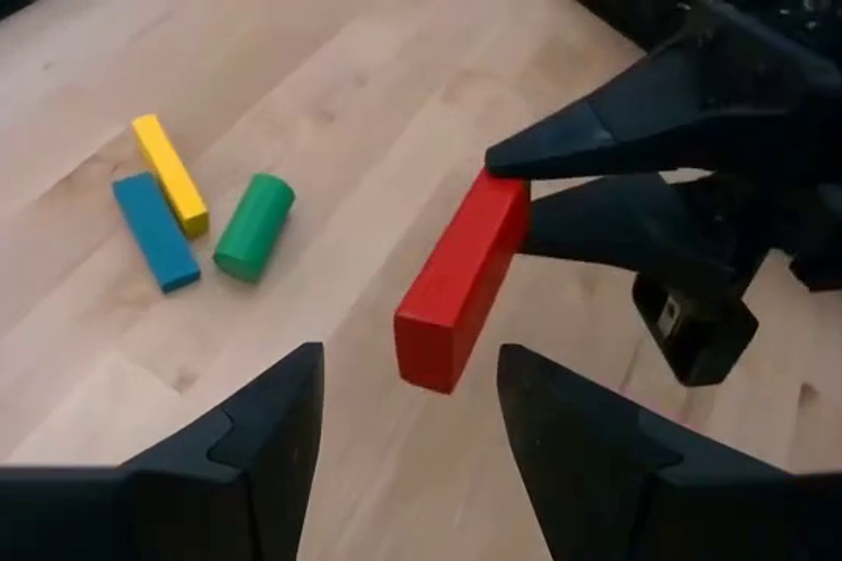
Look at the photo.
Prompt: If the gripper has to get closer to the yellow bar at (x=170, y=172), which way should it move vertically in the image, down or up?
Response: up

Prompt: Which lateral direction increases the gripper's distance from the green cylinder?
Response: right

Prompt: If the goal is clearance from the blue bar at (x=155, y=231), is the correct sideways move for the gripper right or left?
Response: right

